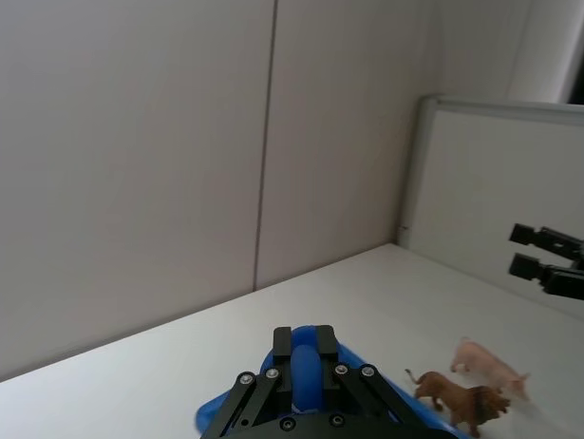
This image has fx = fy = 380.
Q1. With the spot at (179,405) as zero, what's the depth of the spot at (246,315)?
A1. 168 mm

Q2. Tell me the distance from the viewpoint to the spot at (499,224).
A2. 734 mm

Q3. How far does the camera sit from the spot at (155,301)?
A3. 524 mm

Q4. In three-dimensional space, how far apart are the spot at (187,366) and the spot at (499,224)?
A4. 627 mm

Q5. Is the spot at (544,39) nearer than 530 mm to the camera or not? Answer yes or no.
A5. no

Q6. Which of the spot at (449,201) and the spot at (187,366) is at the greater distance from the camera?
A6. the spot at (449,201)

